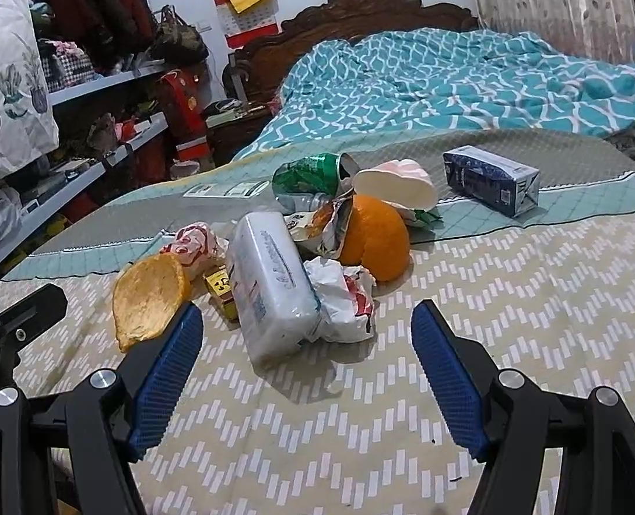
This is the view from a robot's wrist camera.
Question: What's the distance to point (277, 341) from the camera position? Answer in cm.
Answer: 22.0 centimeters or so.

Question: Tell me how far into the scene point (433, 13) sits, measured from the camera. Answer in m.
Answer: 1.916 meters from the camera.

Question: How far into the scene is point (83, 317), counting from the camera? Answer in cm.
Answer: Estimated at 34.3 centimeters.

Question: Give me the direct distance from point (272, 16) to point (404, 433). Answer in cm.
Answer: That's roughly 250.4 centimeters.

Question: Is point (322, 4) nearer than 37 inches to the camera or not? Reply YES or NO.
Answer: NO

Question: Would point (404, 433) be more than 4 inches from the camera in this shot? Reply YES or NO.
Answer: YES

